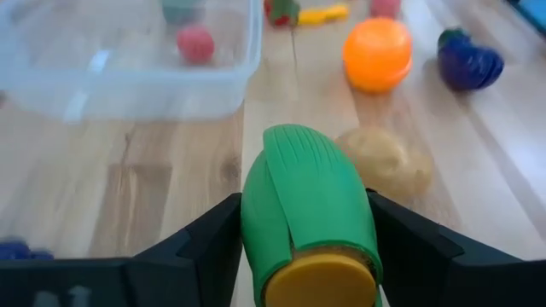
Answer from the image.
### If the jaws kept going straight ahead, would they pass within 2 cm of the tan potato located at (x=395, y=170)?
No

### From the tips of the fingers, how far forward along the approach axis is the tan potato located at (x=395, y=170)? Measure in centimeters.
Approximately 4.0 cm

